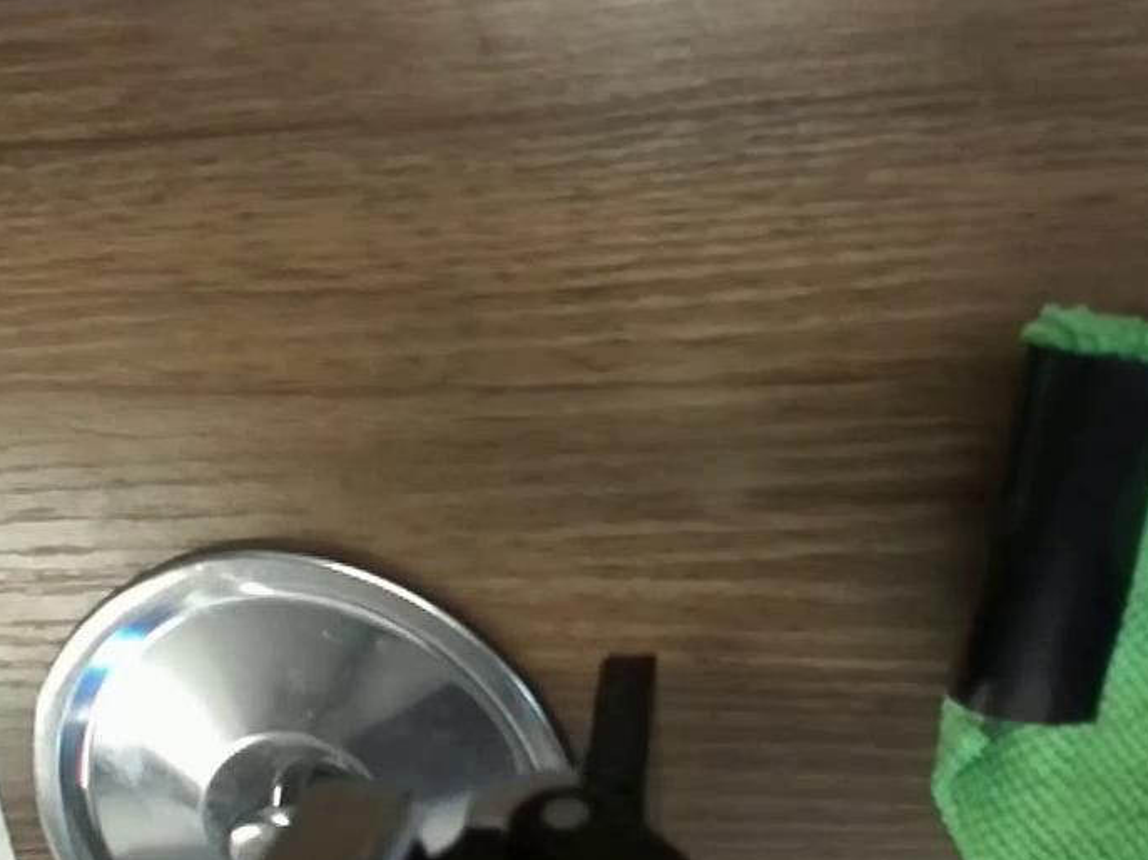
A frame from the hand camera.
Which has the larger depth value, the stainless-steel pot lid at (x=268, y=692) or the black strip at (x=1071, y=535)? The stainless-steel pot lid.
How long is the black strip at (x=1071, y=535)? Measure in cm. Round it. 5 cm.
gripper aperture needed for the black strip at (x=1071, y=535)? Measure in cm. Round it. 2 cm.
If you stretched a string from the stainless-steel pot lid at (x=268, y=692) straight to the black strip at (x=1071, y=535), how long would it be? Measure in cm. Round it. 14 cm.
